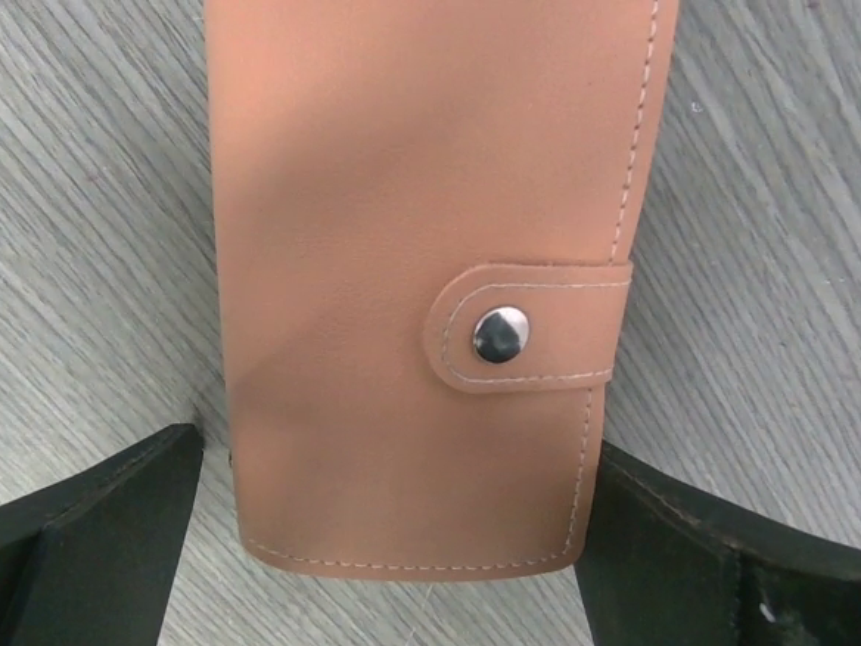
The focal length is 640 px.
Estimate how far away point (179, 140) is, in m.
0.128
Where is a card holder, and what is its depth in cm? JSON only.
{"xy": [432, 129], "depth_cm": 9.0}
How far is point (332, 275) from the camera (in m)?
0.097
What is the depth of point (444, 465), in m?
0.107
